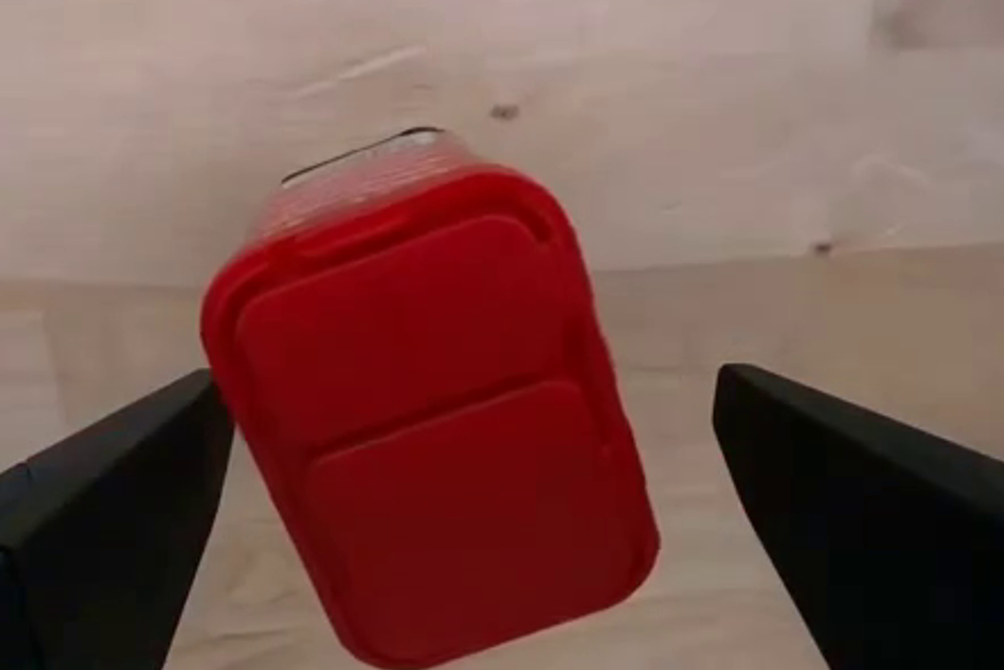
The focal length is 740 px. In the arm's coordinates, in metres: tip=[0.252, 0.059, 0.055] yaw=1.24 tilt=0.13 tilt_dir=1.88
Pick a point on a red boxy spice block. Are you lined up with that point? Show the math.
Red boxy spice block: pixel (403, 339)
Where the gripper would land: (465, 403)
Offset right in the picture ≈ -0.011 m
Offset up in the picture ≈ 0.017 m
Picture right, in the arm's axes = (cos(yaw), sin(yaw)) = (cos(1.24), sin(1.24)) = (0.325, 0.946)
Picture up, in the arm's axes = (-sin(yaw), cos(yaw)) = (-0.946, 0.325)
Move = offset right × picture right + offset up × picture up = -0.011 × (0.325, 0.946) + 0.017 × (-0.946, 0.325) = (-0.020, -0.005) m
New position = tip + move = (0.252, 0.059) + (-0.020, -0.005) = (0.232, 0.054) m
Length of the move = √((-0.020)² + (-0.005)²) = 0.021 m
Lined up (within 0.02 m)? 0.021 ≥ 0.02, so no
